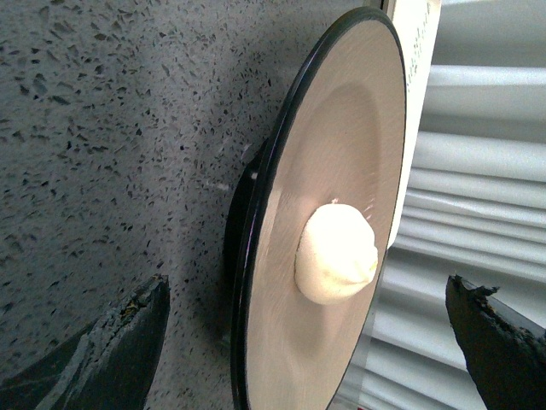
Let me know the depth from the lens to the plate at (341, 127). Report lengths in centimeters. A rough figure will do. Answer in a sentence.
The plate at (341, 127) is at a depth of 20 centimeters.
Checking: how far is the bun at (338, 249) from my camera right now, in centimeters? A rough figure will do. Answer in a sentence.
The camera sees the bun at (338, 249) at a depth of 17 centimeters.
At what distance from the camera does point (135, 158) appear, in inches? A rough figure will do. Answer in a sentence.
Measured from the camera, point (135, 158) is 4 inches away.
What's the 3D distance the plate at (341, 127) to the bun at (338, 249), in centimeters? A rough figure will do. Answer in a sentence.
distance from the plate at (341, 127) to the bun at (338, 249) is roughly 7 centimeters
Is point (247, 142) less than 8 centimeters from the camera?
no
